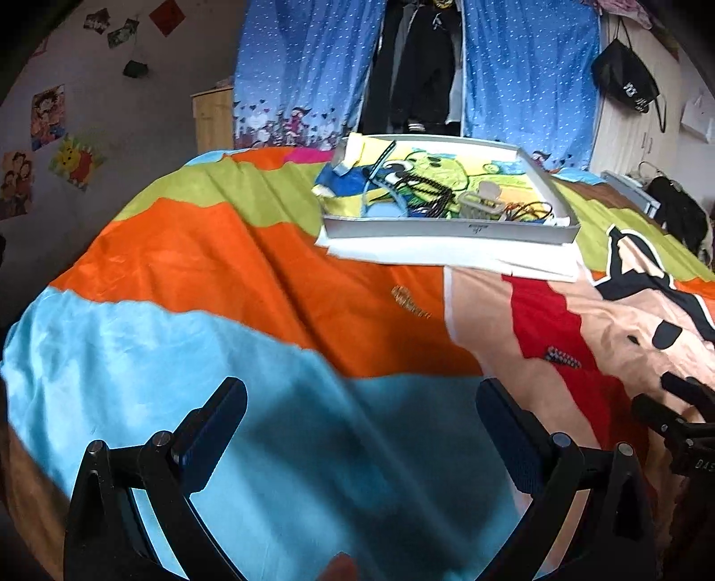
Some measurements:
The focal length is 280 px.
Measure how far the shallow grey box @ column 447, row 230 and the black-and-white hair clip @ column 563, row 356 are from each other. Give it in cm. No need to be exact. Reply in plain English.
Straight-line distance, the shallow grey box @ column 447, row 230 to the black-and-white hair clip @ column 563, row 356: 20 centimetres.
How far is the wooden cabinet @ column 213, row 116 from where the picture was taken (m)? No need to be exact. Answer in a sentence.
In this image, the depth of the wooden cabinet @ column 213, row 116 is roughly 1.09 metres.
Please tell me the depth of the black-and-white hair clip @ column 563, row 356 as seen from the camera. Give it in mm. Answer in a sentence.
The black-and-white hair clip @ column 563, row 356 is at a depth of 237 millimetres.
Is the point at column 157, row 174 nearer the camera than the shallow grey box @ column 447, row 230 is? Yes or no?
no
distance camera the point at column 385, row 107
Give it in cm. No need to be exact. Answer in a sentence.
The range from the camera to the point at column 385, row 107 is 90 centimetres.
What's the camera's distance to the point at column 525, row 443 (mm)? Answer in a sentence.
Seen from the camera, the point at column 525, row 443 lies at a depth of 63 millimetres.
